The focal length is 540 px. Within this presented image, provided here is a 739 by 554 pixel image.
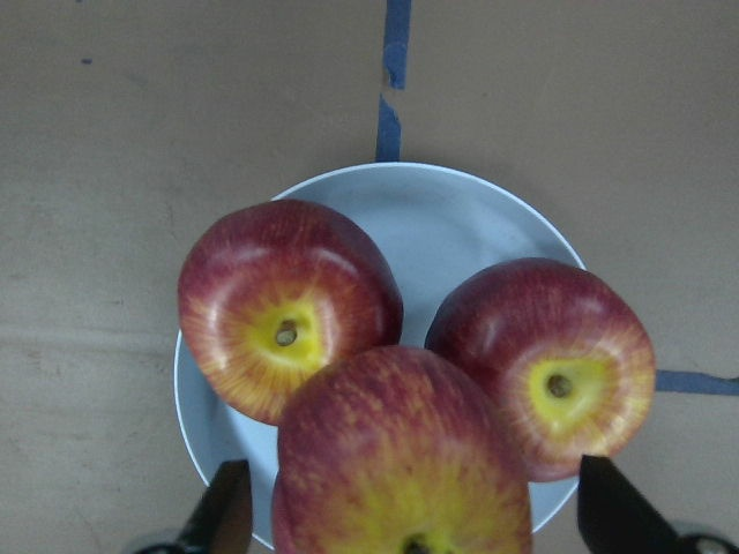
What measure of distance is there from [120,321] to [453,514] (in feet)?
0.598

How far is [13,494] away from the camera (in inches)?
9.98

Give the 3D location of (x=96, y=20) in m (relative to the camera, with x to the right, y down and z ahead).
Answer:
(-0.112, -0.106, 0.218)

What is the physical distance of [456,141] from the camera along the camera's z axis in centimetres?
22.7

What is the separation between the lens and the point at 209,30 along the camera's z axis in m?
0.219

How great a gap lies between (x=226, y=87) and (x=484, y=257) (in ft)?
0.424

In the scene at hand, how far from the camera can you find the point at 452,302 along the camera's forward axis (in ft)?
0.642

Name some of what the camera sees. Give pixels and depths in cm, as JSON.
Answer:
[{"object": "apple", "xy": [403, 462], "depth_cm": 11.7}, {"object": "plate", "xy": [462, 219], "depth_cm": 22.1}]

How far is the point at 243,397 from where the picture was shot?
17.1cm

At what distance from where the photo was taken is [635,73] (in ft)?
0.731

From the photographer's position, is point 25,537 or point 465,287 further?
point 25,537

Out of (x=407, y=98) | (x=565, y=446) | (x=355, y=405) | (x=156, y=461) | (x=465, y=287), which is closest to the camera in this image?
(x=355, y=405)

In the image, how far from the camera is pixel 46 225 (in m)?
0.232

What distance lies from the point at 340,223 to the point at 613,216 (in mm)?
129

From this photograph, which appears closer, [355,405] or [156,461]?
[355,405]

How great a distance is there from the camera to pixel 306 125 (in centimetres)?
22.5

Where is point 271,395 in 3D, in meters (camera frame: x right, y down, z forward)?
(-0.031, 0.037, 0.169)

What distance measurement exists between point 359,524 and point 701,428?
21.2 cm
